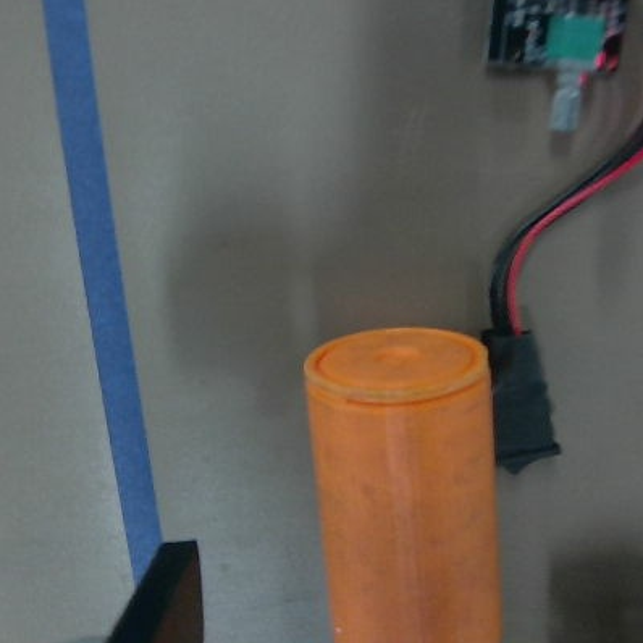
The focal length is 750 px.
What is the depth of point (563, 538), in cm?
22.6
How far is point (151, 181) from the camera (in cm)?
19.2
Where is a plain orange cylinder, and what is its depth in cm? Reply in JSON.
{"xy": [398, 396], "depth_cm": 16.7}
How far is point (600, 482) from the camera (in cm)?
22.3
